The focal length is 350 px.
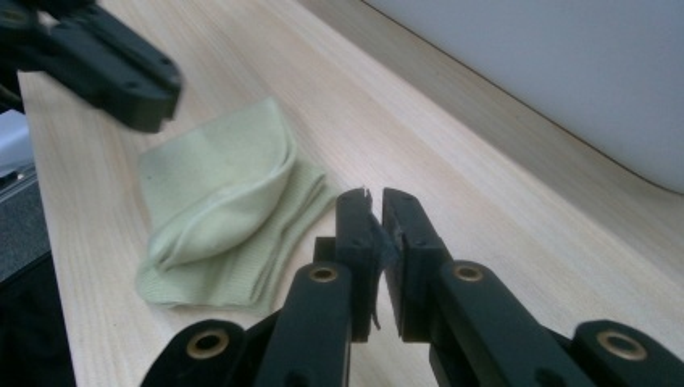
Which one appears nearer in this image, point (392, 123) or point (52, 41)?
point (52, 41)

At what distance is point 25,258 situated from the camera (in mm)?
925

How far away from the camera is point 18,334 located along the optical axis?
0.809 feet

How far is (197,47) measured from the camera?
0.839 ft

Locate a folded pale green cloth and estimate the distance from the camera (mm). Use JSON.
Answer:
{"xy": [225, 210], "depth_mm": 158}

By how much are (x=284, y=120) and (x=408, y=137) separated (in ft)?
0.237

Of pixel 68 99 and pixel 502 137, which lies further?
pixel 68 99

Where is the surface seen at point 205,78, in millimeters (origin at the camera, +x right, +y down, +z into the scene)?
(-91, -79, 236)

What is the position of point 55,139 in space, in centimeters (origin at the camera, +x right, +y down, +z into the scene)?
(-18.9, -3.7, 23.0)

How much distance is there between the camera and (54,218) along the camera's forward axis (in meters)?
0.197

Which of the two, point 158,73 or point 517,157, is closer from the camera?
point 158,73

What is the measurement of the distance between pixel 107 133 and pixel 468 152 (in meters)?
0.221

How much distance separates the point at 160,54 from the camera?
0.128 metres

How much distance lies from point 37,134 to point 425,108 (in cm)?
25.5

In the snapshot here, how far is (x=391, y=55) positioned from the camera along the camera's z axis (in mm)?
216

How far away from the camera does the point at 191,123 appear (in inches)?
8.53

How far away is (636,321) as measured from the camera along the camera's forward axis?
0.413 ft

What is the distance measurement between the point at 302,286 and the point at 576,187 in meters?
0.144
